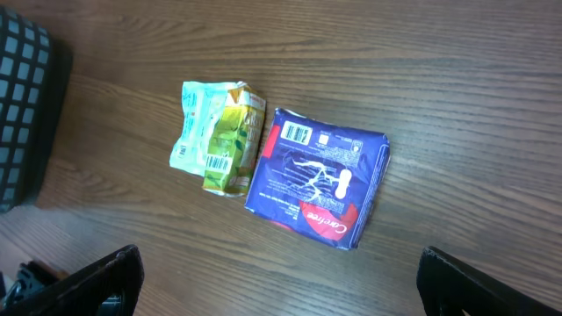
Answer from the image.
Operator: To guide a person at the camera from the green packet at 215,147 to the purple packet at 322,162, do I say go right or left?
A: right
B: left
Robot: A
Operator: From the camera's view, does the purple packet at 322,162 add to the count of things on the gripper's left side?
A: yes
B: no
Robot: B
